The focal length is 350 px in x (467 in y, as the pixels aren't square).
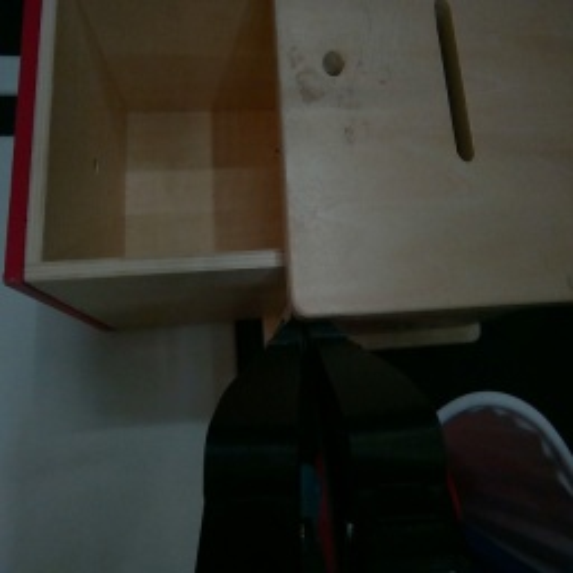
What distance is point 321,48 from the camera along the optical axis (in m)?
0.142

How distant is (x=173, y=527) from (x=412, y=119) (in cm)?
19.7

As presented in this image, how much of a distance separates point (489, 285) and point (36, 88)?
0.603ft

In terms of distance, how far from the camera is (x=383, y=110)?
0.461 feet

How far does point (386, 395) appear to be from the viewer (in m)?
0.083

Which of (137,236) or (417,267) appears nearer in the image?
(417,267)

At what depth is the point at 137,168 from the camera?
0.737 ft

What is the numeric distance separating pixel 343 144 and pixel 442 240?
0.047m

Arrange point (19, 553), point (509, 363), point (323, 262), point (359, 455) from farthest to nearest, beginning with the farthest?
point (509, 363)
point (19, 553)
point (323, 262)
point (359, 455)

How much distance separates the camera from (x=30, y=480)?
0.187 metres

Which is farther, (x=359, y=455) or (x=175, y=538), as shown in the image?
(x=175, y=538)

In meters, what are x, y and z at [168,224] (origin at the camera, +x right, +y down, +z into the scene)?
(-0.075, -0.028, 0.221)

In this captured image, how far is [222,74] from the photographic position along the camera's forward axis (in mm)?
212

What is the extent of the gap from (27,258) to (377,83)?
0.141m

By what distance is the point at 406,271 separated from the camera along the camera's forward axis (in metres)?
0.130

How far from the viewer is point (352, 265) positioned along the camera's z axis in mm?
129

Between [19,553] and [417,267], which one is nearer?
[417,267]

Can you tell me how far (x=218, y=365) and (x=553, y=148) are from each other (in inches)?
7.35

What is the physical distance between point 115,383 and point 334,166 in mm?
157

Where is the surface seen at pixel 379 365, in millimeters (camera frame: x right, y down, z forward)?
(25, 17, 95)

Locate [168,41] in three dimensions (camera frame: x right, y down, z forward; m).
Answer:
(-0.064, -0.098, 0.187)

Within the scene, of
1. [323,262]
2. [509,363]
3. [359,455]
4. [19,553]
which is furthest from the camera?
[509,363]

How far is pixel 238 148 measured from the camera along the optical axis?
0.778 ft
